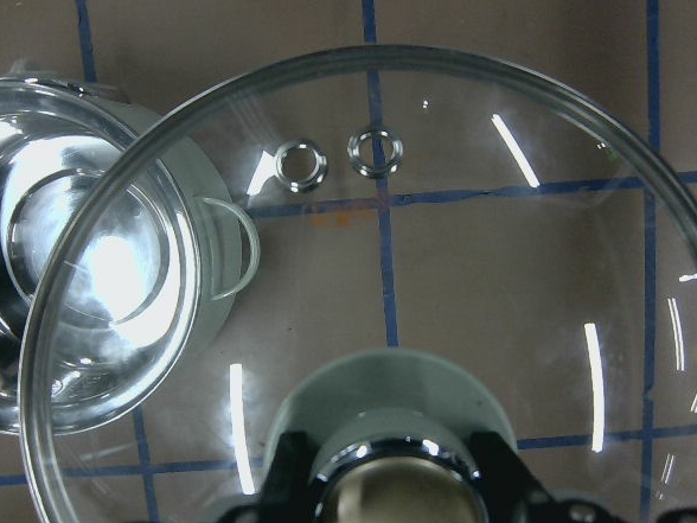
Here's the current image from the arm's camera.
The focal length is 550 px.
Operator: The surface at column 347, row 380 closer than the surface at column 279, row 39? Reply YES or NO.
Robot: YES.
Operator: Find the distance between the surface at column 189, row 72 and the camera. Use inches.
Robot: 18.4 in.
Operator: Looking at this photo, what's the depth of the surface at column 368, row 34? Use inches.
Robot: 18.1 in.
Operator: depth from camera for the surface at column 49, row 0
Use inches.
Robot: 18.1 in.
Operator: Based on this photo, what's the distance between the surface at column 49, row 0 and the surface at column 358, row 49? Use inches.
Robot: 16.1 in.
Operator: Depth estimate for the surface at column 288, row 466, please. Use inches.
Robot: 5.3 in.
Operator: Let me know the depth of the surface at column 358, row 49. Use inches.
Robot: 7.0 in.
